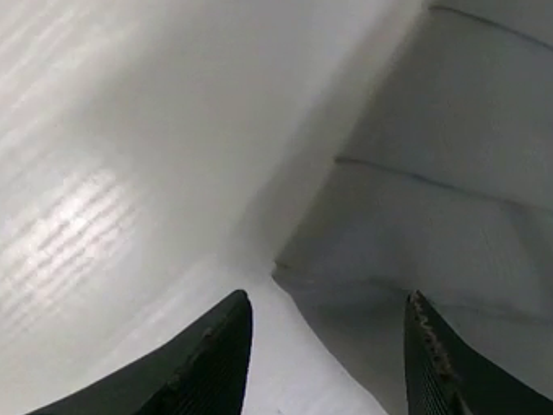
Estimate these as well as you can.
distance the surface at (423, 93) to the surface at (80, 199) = 4.1 inches
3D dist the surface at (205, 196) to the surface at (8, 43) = 2.7 inches
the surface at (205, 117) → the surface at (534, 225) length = 4.1 inches
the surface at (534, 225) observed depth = 7.4 inches
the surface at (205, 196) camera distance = 7.9 inches
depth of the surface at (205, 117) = 7.7 inches
